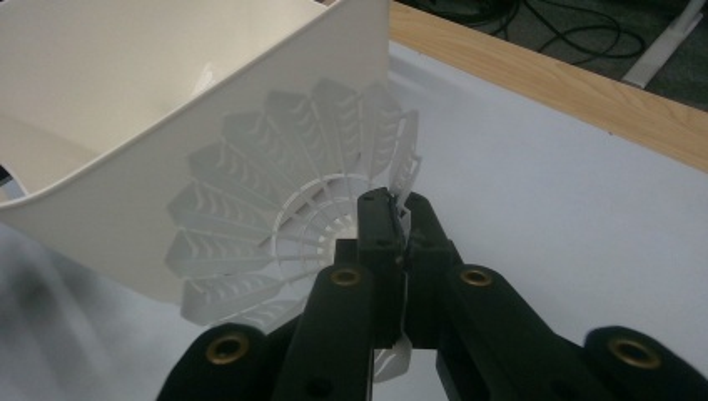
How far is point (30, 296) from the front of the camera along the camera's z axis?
28.0 centimetres

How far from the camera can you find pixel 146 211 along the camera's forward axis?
0.579ft

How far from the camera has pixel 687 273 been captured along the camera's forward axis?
0.786 feet

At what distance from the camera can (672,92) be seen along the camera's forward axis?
1.15 m

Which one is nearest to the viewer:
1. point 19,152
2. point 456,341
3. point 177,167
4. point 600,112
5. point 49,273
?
point 456,341

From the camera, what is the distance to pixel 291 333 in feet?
0.22

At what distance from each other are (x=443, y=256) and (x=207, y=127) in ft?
0.45

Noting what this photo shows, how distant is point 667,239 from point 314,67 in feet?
0.88

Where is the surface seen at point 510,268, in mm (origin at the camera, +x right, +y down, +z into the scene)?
(110, 48, 254)

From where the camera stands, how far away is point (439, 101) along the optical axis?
0.35 meters

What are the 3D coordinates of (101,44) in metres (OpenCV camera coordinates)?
(-0.193, -0.119, 0.276)

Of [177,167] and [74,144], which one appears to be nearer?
[177,167]

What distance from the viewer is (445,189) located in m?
0.29

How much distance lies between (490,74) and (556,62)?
7.4 centimetres

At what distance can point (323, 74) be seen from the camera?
0.22 meters

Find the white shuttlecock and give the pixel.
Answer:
(293, 226)

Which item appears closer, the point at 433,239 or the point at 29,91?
the point at 433,239

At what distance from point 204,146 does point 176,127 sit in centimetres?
1.9
